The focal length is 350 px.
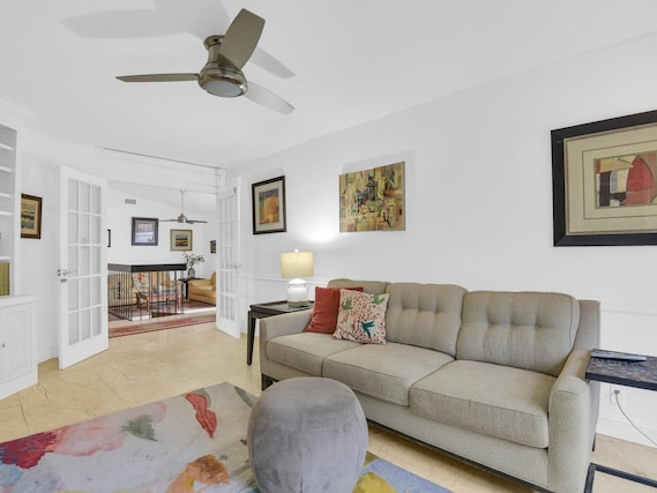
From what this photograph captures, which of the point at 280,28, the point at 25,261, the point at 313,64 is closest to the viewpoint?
the point at 280,28

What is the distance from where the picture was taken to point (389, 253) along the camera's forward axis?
3380 millimetres

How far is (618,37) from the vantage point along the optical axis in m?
2.16

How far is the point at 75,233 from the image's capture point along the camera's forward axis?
397cm

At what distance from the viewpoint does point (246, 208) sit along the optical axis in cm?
516

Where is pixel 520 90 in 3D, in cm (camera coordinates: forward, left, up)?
(260, -142, 116)

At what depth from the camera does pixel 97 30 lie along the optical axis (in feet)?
6.81

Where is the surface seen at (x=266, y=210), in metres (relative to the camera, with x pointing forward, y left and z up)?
(4.80, 0.85, 0.49)

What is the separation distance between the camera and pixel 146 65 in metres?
2.48

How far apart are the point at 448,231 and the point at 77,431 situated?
3047 millimetres

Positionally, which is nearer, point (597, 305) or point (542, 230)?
point (597, 305)

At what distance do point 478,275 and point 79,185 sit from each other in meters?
4.34

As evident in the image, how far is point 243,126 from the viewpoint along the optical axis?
369 cm

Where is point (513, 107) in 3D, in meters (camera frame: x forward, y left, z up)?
(2.63, -1.39, 1.04)

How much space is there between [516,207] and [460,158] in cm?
61

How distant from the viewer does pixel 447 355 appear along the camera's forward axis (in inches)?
94.6

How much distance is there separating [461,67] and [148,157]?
4.10 meters

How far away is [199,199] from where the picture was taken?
339 inches

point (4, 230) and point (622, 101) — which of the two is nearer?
point (622, 101)

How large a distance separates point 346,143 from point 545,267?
2252 millimetres

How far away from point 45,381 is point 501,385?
3.86 metres

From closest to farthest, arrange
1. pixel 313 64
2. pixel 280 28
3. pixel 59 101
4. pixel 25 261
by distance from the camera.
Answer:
pixel 280 28
pixel 313 64
pixel 59 101
pixel 25 261

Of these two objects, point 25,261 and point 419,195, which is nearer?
point 419,195
